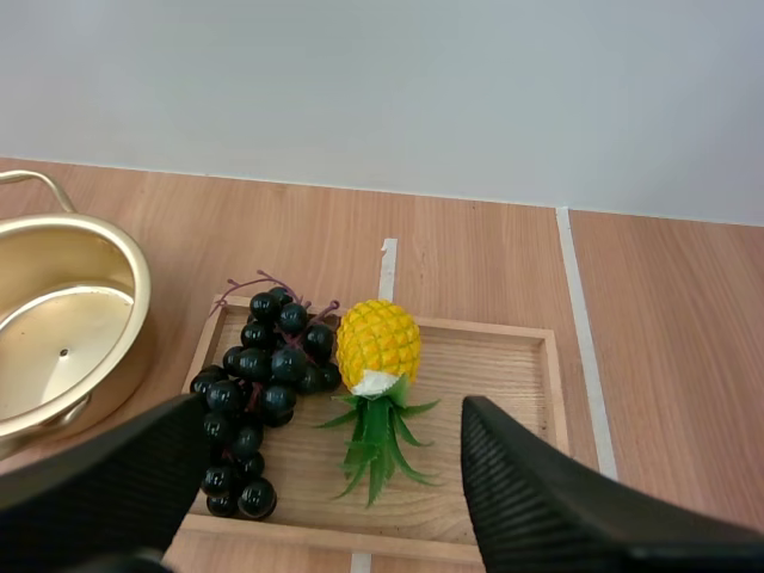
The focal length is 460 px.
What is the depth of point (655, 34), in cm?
31.1
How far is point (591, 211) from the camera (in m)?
0.45
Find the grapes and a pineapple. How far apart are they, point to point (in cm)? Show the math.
Grapes: pixel (253, 376), depth ~ 28.8 cm
Pineapple: pixel (379, 353), depth ~ 28.8 cm
Gap across the image ~ 7.9 cm
Depth gap = 28.8 - 28.8 = 0.0 cm
Total distance = sqrt(gap across the image**2 + depth gap**2) = sqrt(7.9**2 + 0.0**2) = 7.9 cm
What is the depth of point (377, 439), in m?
0.28
